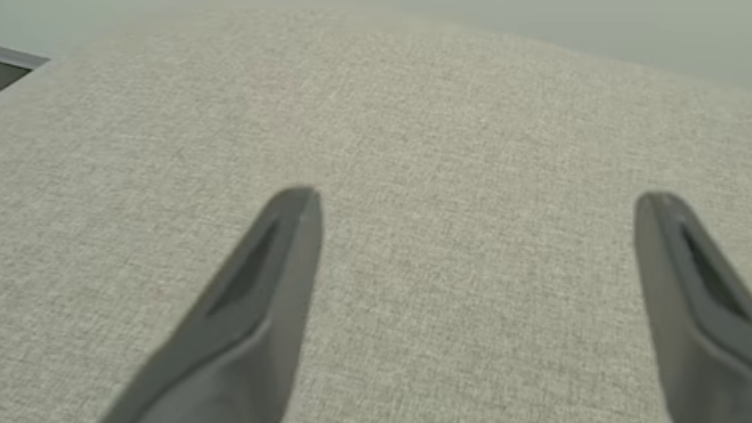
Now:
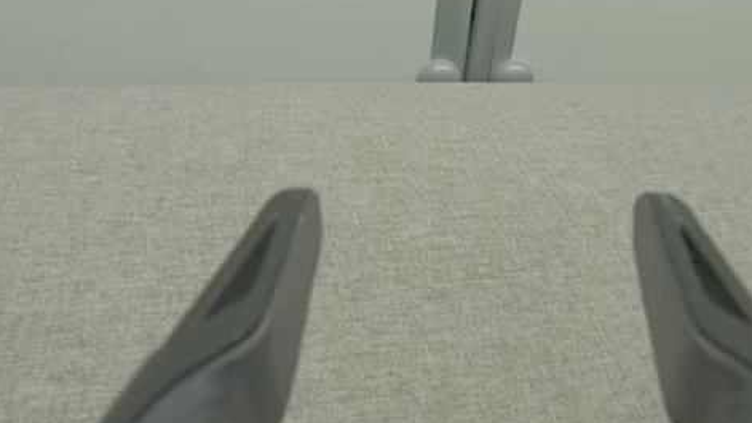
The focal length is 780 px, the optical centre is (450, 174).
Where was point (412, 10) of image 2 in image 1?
out of view
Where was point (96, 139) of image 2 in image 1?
[636, 87]
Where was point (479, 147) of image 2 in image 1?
out of view
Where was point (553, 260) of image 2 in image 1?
out of view
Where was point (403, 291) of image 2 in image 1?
out of view
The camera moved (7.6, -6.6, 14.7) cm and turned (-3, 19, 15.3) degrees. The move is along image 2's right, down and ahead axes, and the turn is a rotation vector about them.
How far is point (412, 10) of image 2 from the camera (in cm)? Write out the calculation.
Same point in image 1: out of view, so can't triangulate
Estimated depth ≈ 66.5 cm
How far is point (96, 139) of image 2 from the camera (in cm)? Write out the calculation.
Same point in image 1: (636, 87)
Lens distortion: small
With the camera's turn undone = (636, 87) rotated by (3, -19, -15.3) degrees = (342, 36)
Disparity in x = 342 - 96 = 246 px
Pixels from centre = 342 - 450 = -108 px
Depth = (focal length × move right - pixels from centre × move ahead) / disparity = (780 × 7.6 - (-108) × 14.7) / 246 = (5928 - (-1587.6)) / 246 = 7515.6 / 246 = 30.6 cm
